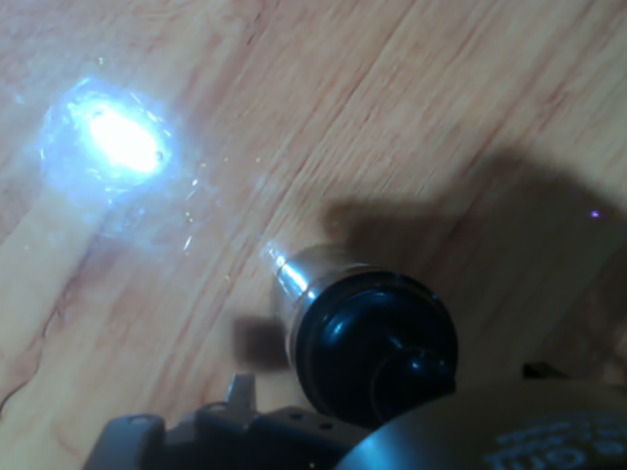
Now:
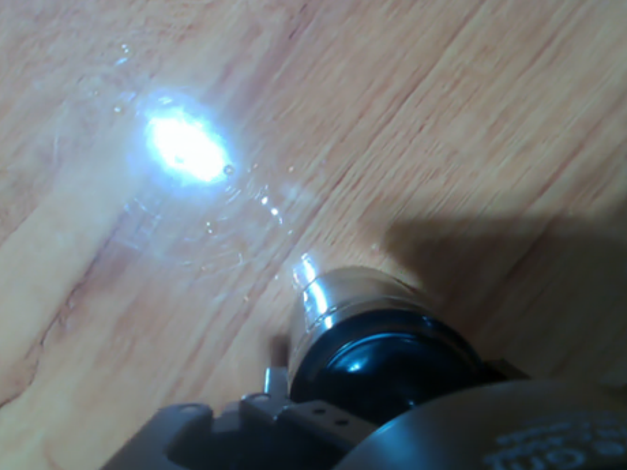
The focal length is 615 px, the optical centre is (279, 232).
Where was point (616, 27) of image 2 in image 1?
[524, 21]
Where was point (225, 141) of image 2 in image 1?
[197, 139]
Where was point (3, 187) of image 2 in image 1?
out of view
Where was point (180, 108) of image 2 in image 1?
[154, 113]
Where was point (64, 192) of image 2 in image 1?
[53, 195]
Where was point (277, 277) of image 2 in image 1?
[252, 256]
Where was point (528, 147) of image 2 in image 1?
[458, 128]
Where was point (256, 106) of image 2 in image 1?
[223, 107]
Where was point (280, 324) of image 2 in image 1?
[259, 297]
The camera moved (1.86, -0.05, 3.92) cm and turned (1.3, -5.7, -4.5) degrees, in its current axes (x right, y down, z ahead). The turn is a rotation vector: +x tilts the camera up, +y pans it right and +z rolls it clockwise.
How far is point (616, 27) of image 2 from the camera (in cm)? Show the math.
Match in image 1: (524, 21)
Lens distortion: small
With the camera's turn undone = (524, 21) rotated by (-1.3, 5.7, 4.5) degrees = (612, 50)
Disparity in y = 50 - 27 = 23 px
Pixels from centre = 50 - 232 = -182 px
Depth = (focal length * move down - pixels from centre * move ahead) / disparity = (615 * (-0.05) - (-182) * 3.92) / 23 = (-30.75 - (-713.44)) / 23 = 682.69 / 23 = 29.7 cm
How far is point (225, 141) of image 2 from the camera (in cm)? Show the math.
Match in image 1: (197, 139)
Lens distortion: small
With the camera's turn undone = (197, 139) rotated by (-1.3, 5.7, 4.5) degrees = (266, 150)
Disparity in x = 266 - 225 = 41 px
Pixels from centre = 266 - 279 = -13 px
Depth = (focal length * move right - pixels from centre * move ahead) / disparity = (615 * 1.86 - (-13) * 3.92) / 41 = (1143.9 - (-50.96)) / 41 = 1194.86 / 41 = 29.1 cm
